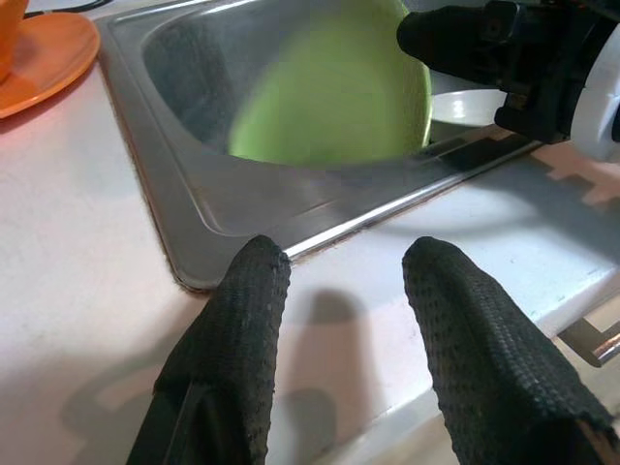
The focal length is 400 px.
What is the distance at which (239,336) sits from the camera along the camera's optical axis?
0.07 metres

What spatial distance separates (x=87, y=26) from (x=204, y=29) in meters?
0.12

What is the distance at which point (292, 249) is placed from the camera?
5.87 inches

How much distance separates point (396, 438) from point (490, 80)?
146mm

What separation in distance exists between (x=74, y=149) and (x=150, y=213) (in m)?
0.09

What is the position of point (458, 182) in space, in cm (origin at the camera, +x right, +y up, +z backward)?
(6.6, 2.5, -17.5)

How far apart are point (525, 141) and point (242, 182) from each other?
139mm

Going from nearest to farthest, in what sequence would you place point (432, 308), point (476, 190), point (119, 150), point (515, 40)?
point (432, 308) < point (515, 40) < point (476, 190) < point (119, 150)

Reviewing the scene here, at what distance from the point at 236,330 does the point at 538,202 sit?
0.15 metres

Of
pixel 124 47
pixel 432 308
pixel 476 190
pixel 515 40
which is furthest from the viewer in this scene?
pixel 124 47

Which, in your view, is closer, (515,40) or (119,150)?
(515,40)

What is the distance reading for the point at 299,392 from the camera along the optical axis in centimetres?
11.7

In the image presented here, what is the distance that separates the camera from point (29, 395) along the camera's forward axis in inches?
4.72

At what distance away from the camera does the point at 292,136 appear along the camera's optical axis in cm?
30.9

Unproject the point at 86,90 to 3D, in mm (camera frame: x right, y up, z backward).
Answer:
(-164, 106, -277)

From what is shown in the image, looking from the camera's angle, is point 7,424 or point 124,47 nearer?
point 7,424

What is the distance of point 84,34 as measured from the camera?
0.34 m

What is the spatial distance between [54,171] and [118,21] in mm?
275

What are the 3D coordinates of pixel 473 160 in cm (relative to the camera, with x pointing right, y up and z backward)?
(7.5, 3.6, -18.1)

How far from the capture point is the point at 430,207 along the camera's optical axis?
16.5 centimetres

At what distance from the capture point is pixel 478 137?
0.635 feet

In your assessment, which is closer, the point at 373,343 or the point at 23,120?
the point at 373,343

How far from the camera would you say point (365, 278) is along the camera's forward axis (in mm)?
143
